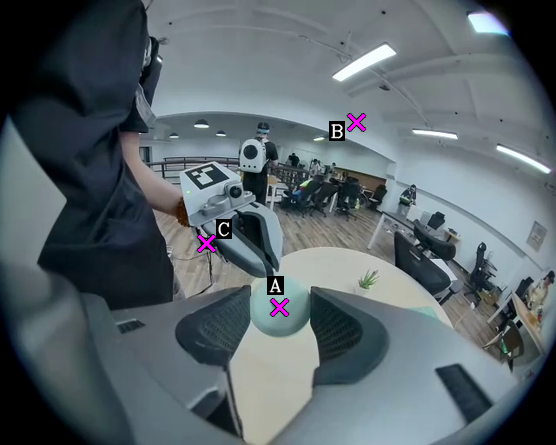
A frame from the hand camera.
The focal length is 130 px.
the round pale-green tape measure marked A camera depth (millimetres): 92
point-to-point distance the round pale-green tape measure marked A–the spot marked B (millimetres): 4731
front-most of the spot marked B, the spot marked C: spot marked C
